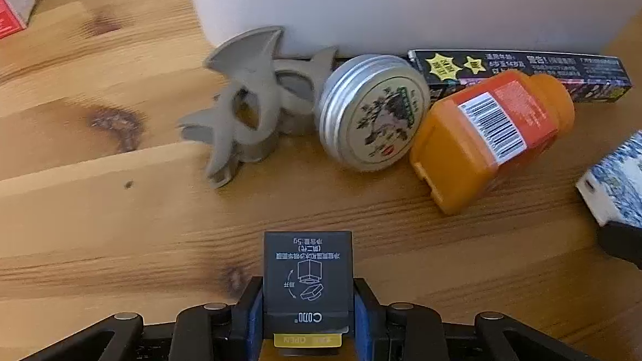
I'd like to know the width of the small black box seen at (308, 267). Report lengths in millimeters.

29 millimeters, roughly.

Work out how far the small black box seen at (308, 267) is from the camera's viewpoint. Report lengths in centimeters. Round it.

The camera is 13 centimeters from the small black box seen at (308, 267).

